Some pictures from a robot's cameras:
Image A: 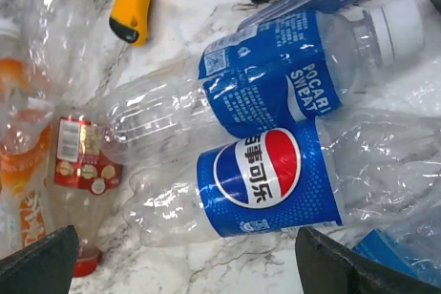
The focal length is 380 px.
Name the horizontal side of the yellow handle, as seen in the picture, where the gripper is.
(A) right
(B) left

A

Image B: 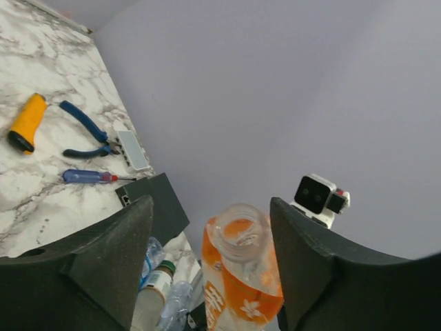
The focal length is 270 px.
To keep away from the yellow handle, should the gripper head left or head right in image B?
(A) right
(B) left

A

